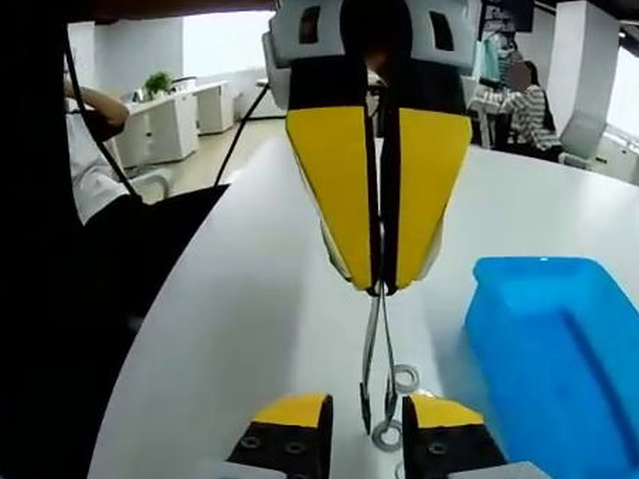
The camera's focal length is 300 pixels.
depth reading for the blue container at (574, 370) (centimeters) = 14
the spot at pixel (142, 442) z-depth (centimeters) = 12
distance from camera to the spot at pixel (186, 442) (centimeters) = 13
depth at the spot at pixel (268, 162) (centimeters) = 48
